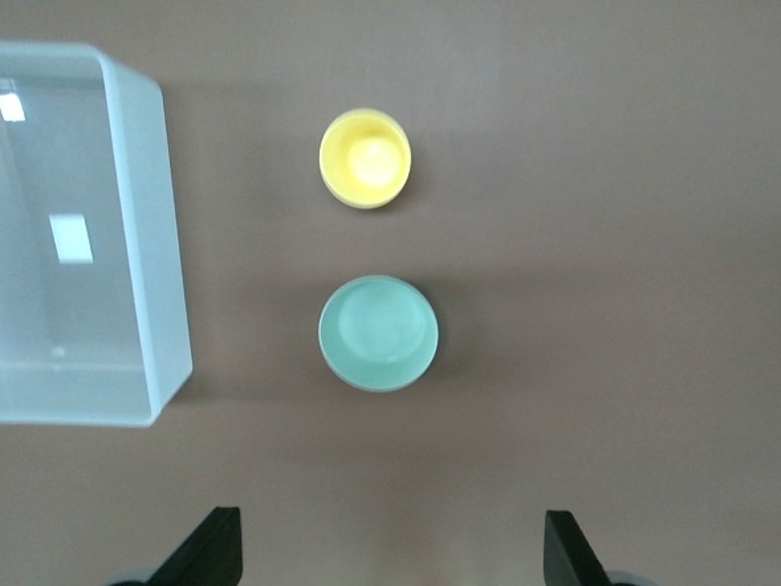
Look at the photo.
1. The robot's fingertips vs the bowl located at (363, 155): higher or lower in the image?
lower
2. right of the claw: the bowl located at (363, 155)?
no
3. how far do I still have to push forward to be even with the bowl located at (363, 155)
about 35.0 centimeters
